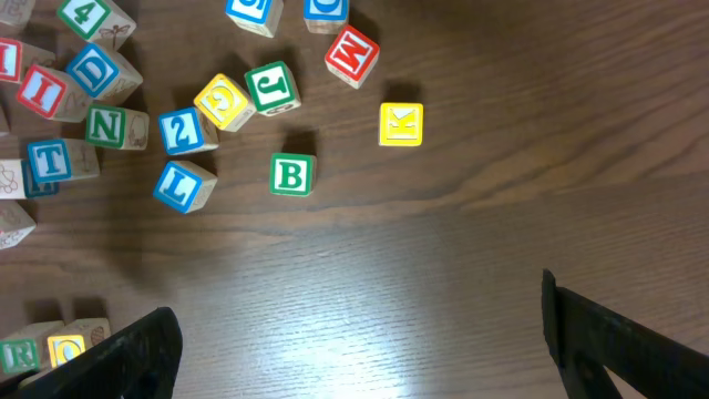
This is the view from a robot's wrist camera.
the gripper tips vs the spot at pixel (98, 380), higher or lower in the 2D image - Higher.
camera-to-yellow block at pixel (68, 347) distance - 287 mm.
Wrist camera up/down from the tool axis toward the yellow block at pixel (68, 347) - Down.
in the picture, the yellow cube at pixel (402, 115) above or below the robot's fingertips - Above.
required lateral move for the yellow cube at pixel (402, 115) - Right.
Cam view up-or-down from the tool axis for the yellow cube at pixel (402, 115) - Up.
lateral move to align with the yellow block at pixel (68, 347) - 229 mm left.
